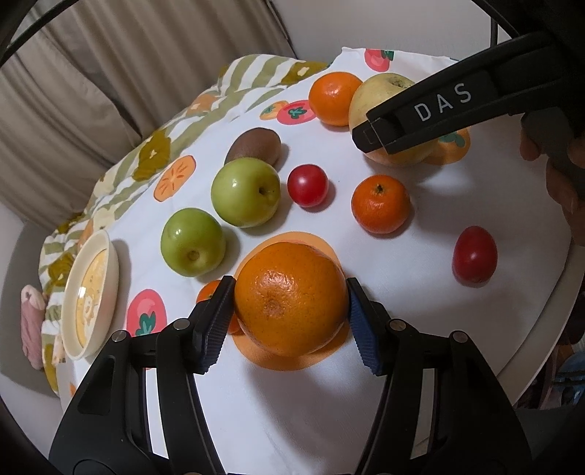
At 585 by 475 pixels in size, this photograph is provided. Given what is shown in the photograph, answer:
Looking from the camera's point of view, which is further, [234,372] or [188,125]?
[188,125]

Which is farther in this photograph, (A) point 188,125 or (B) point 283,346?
(A) point 188,125

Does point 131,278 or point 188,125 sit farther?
point 188,125

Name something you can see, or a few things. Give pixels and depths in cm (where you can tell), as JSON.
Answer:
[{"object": "cream bowl", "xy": [90, 292]}, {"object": "big orange", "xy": [289, 296], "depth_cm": 8.9}, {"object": "mandarin", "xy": [380, 208], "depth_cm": 12.4}, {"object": "fruit-print cloth", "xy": [445, 306], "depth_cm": 10.2}, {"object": "kiwi", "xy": [253, 146], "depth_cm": 19.7}]

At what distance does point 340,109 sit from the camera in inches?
7.41

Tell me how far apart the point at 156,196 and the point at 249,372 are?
266 mm

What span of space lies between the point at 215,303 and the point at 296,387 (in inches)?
3.02

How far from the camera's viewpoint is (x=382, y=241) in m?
0.140

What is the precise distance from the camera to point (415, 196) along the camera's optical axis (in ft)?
0.483

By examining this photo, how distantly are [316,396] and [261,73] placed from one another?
1.054 metres

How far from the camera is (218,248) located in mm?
163

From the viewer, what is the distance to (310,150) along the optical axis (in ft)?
0.694

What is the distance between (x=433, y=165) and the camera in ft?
0.502

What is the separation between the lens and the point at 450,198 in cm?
13.4

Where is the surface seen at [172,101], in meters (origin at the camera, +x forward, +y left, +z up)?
(1.027, 0.675, 0.704)

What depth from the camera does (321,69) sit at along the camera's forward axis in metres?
0.622

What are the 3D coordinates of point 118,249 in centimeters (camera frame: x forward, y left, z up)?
(25.9, 25.2, -3.7)
